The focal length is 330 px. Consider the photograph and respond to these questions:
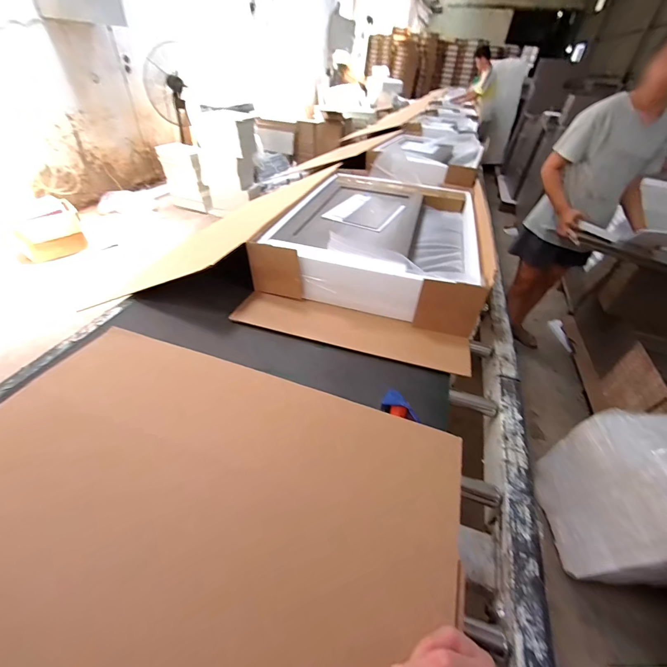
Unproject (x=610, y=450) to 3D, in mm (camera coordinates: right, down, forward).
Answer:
(851, 360, 1003)

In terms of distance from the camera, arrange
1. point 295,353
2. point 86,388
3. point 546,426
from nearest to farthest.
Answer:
point 86,388 < point 295,353 < point 546,426

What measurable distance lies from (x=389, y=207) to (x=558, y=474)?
1159 millimetres

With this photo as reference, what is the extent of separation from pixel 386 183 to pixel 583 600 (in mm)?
1680

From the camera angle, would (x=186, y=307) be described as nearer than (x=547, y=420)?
Yes

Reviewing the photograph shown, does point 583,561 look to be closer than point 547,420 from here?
Yes

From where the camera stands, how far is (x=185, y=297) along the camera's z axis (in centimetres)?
85.2

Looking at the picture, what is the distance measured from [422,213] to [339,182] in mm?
368

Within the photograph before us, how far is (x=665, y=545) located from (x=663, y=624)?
42.6cm

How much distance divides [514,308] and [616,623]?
1403 millimetres

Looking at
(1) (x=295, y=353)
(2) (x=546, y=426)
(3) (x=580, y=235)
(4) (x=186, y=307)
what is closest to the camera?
(1) (x=295, y=353)

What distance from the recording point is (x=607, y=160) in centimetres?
134.6

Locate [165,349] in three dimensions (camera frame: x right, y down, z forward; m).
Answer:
(-0.273, 0.026, 0.530)

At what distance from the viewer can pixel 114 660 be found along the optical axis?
29.9cm

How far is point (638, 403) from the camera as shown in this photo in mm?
1393

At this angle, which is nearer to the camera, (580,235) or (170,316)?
(170,316)

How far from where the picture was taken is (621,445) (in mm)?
967

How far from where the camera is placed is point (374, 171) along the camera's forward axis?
143.9 cm

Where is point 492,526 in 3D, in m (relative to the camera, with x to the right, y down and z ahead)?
(0.266, 0.322, 0.545)

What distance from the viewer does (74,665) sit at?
28.1 centimetres

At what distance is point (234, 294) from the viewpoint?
879 mm

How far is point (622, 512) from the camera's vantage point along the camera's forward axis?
0.95m

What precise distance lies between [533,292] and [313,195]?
54.87 inches
